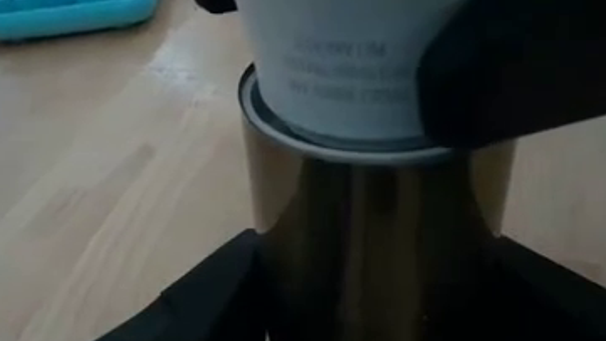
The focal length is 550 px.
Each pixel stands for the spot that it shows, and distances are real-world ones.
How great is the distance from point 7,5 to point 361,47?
0.328 metres

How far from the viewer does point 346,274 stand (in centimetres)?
8.1

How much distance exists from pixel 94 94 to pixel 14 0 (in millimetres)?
100

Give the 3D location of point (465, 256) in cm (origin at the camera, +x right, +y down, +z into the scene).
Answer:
(2.5, 1.3, 8.3)

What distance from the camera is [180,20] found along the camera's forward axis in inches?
13.35

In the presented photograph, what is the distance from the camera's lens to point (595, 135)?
0.214 m

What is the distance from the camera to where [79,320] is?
17.1 cm

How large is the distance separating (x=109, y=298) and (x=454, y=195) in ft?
0.448

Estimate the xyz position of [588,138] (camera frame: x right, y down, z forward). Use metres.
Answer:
(0.114, -0.013, 0.212)

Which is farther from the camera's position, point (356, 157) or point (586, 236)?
point (586, 236)

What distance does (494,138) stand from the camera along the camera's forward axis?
6.2 cm

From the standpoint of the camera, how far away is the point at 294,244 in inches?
3.22

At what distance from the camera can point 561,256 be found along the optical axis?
0.170m

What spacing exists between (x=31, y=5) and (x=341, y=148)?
1.043ft

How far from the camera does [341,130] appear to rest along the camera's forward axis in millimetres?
69

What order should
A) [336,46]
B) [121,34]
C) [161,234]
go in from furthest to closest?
[121,34]
[161,234]
[336,46]

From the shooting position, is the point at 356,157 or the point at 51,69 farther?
the point at 51,69

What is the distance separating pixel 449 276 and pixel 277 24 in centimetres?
4.6

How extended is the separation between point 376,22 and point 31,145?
23.1 cm

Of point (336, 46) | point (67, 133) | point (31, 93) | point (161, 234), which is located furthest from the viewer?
point (31, 93)

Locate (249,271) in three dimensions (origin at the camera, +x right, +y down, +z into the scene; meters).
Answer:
(-0.008, 0.016, 0.085)

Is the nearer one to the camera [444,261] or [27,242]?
[444,261]

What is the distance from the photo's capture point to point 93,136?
0.250m
